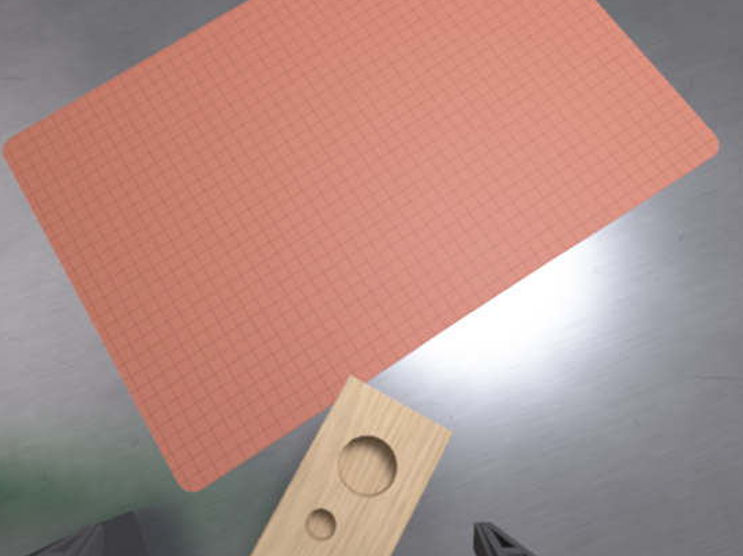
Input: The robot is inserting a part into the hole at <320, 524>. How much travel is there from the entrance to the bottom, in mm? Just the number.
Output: 9
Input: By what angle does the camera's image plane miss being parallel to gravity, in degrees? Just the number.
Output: 76
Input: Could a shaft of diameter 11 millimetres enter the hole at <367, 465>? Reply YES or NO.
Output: YES.
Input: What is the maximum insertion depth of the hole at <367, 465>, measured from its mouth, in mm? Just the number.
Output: 12
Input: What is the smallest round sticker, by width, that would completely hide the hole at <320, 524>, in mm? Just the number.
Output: 13
